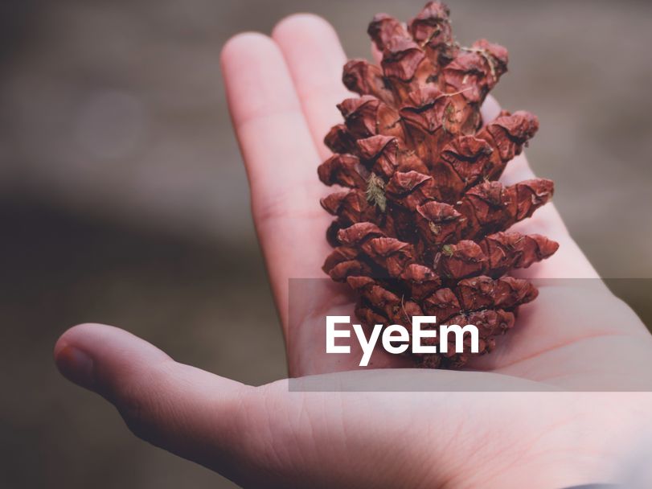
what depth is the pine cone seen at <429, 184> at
400 millimeters

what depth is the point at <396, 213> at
407 millimeters

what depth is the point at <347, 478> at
392 millimeters

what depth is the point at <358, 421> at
385 millimeters

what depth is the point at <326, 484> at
396 millimeters

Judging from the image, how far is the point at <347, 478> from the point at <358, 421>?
20 millimeters

